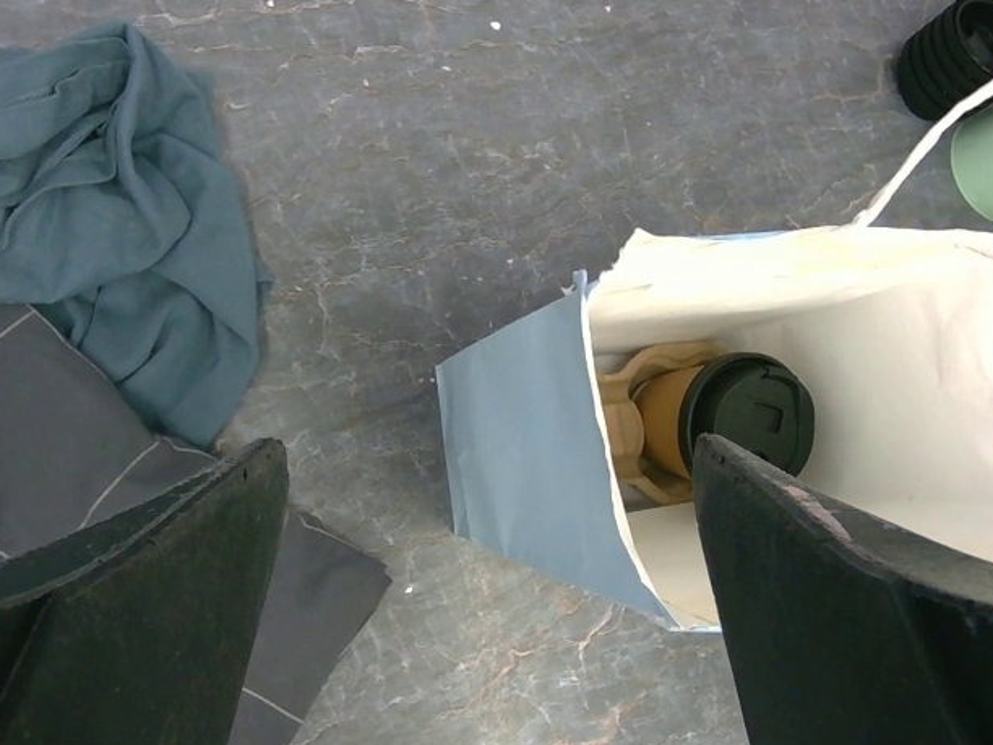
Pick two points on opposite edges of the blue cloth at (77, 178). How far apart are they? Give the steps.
Real size ≈ 14.6 cm
Endpoints: (0, 301), (158, 51)
Apparent size = √((158 - 0)² + (301 - 51)²) = 296 px
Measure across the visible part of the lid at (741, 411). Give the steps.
Real size ≈ 7.9 cm
Endpoints: (682, 407), (814, 417)
Apparent size = √((814 - 682)² + (417 - 407)²) = 132 px
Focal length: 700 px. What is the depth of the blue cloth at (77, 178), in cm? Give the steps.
Distance = focal length · real size / apparent size = 700 · 14.6 / 296 = 34.5 cm
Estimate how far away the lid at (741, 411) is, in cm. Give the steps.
Distance = focal length · real size / apparent size = 700 · 7.9 / 132 = 41.9 cm
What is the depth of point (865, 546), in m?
0.09
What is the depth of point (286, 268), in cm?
44.1
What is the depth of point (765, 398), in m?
0.40
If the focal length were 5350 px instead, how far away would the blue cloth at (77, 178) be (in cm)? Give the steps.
Distance = focal length · real size / apparent size = 5350 · 14.6 / 296 = 263.9 cm
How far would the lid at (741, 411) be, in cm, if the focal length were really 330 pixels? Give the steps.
Distance = focal length · real size / apparent size = 330 · 7.9 / 132 = 19.8 cm
